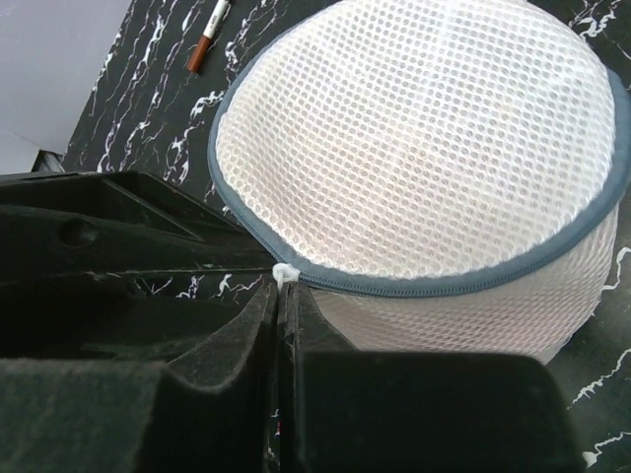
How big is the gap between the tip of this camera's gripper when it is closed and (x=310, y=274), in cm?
1.2

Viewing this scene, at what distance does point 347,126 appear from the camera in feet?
0.577

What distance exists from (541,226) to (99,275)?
0.144 meters

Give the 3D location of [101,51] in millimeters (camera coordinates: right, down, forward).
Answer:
(-329, -283, 644)

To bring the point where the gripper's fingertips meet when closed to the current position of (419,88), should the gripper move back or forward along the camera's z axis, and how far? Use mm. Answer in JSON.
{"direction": "forward", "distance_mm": 27}

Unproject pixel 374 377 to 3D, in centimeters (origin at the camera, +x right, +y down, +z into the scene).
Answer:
(0.4, 1.1, 3.3)

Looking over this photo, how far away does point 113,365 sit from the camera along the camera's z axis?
33 millimetres

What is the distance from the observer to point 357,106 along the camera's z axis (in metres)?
0.178

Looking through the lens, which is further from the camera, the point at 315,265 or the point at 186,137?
the point at 186,137

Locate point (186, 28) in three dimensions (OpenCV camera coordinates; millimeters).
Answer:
(-157, -255, 518)

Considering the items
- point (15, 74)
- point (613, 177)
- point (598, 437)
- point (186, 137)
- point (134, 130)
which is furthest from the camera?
point (15, 74)

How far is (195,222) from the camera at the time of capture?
17.1cm

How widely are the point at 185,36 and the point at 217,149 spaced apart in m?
0.409

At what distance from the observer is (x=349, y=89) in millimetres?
182

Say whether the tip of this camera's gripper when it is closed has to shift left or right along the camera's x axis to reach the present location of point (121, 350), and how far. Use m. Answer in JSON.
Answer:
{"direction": "left", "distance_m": 0.048}

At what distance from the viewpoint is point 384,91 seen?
0.179 metres

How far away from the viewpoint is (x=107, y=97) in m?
0.601

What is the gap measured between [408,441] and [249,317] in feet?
0.254

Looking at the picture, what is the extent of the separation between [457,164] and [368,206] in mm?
37

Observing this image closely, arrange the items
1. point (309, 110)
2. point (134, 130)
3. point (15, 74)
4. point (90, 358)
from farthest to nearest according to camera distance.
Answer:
point (15, 74) > point (134, 130) > point (309, 110) > point (90, 358)

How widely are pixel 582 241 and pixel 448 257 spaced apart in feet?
0.152

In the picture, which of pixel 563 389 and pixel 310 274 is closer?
pixel 310 274

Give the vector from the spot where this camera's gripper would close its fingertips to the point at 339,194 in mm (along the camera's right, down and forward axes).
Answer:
(21, -35, 16)

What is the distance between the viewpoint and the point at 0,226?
0.103 meters

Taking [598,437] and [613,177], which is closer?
[613,177]

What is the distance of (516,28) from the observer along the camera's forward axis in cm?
17.7

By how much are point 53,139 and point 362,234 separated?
0.692 meters
